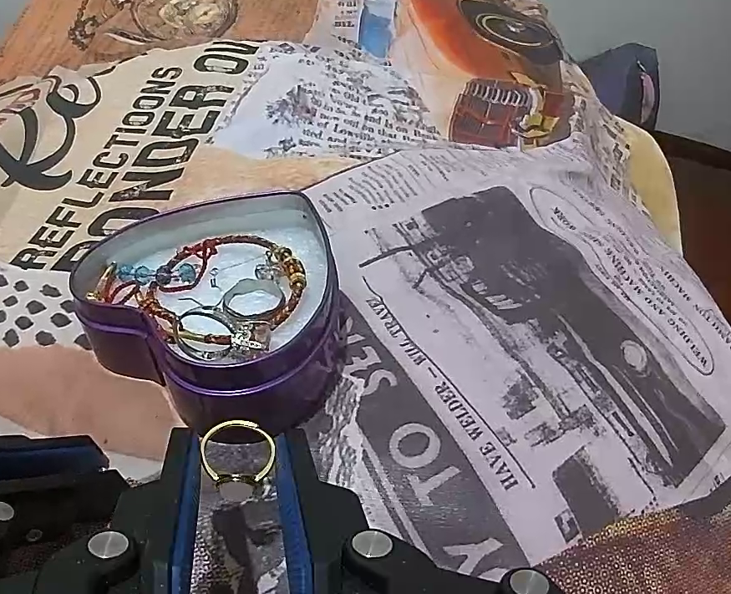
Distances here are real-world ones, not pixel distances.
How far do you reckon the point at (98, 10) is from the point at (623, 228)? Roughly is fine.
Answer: about 61 centimetres
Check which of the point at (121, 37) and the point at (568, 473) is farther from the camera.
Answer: the point at (121, 37)
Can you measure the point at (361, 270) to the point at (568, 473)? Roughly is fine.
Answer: about 12 centimetres
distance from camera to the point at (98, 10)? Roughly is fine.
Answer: about 51 centimetres
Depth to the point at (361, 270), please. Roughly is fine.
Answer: about 22 centimetres
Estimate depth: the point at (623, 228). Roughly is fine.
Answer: about 26 centimetres
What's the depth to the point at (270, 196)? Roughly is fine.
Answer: about 21 centimetres
